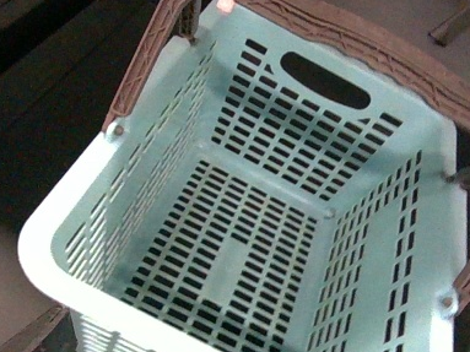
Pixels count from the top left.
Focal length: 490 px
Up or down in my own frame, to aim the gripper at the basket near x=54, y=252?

Down.

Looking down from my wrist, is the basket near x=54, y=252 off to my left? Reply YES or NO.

YES.

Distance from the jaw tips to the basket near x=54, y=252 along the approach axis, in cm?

16 cm.

